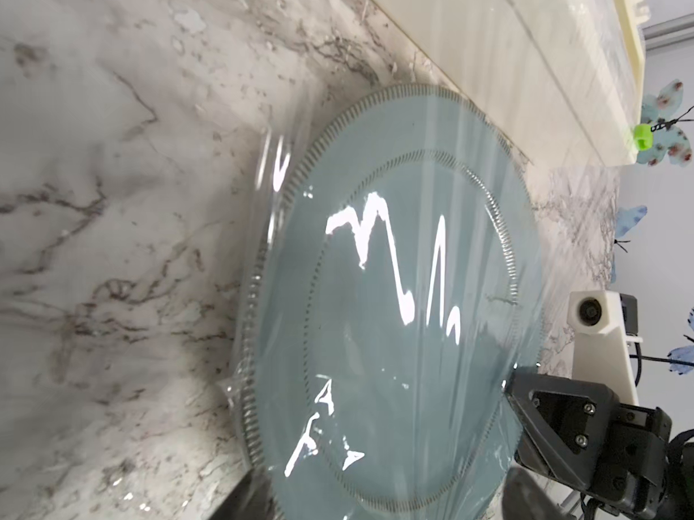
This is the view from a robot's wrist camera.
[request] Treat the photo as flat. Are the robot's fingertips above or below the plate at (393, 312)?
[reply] below
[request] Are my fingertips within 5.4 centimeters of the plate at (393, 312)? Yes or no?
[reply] no
